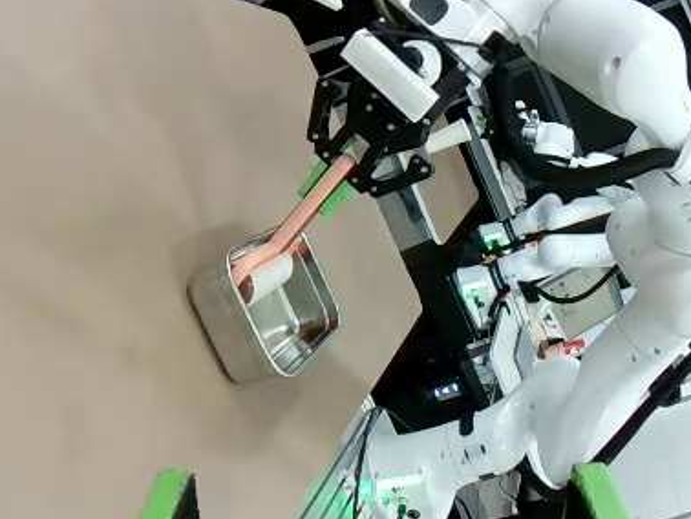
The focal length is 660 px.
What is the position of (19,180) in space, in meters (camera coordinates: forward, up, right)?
(0.443, 0.060, -0.238)

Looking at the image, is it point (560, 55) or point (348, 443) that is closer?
point (560, 55)

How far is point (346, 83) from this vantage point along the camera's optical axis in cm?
56.0

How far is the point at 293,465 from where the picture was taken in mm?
625

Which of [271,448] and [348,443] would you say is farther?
[348,443]

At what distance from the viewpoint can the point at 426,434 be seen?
106.5cm

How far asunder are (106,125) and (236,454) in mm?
313

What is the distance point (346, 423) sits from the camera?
75.9cm

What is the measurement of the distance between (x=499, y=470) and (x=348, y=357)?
37.4cm

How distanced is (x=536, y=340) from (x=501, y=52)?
2.472 meters

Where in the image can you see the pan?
(269, 329)

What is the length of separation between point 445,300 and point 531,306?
92.6 cm

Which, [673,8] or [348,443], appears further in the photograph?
[673,8]

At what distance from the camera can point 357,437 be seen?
1.091m

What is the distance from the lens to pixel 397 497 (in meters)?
1.046

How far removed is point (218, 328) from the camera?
1.878 feet

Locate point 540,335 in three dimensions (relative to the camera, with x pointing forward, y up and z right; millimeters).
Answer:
(2909, -339, 881)

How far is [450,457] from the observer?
3.378 feet
